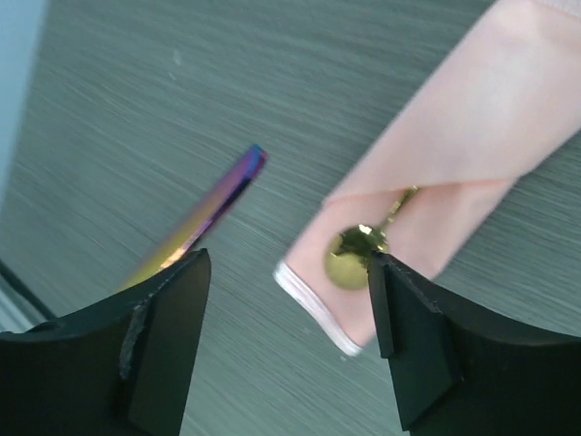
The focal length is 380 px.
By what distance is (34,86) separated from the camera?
0.478 metres

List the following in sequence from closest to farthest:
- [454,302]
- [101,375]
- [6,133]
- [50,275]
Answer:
[101,375] → [454,302] → [50,275] → [6,133]

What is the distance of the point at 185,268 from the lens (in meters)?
0.122

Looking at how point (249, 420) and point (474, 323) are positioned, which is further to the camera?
point (249, 420)

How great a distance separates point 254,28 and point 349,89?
0.106 meters

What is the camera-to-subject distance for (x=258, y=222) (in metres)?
0.317

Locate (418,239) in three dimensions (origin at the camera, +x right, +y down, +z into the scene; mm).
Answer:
(84, 14, 245)

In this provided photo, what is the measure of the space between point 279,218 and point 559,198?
0.621ft

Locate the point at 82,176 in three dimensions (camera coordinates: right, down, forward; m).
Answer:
(-0.237, -0.047, 0.432)

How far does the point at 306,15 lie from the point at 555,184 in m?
0.212

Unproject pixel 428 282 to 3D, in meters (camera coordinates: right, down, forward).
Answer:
(0.040, 0.019, 0.109)

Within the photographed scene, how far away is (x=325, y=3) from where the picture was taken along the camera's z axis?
28.4cm

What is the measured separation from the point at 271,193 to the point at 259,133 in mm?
52

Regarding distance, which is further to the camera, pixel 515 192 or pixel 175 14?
pixel 175 14

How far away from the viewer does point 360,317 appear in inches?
10.11

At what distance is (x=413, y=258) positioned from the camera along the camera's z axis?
248mm

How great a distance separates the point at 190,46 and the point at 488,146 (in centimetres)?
27.4

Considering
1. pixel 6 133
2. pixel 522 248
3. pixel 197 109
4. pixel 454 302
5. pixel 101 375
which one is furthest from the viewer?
pixel 6 133

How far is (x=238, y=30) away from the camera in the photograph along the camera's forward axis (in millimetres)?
324

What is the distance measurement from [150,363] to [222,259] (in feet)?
0.808

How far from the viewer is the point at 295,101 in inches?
11.74

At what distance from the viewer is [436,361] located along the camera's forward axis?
8.4 cm
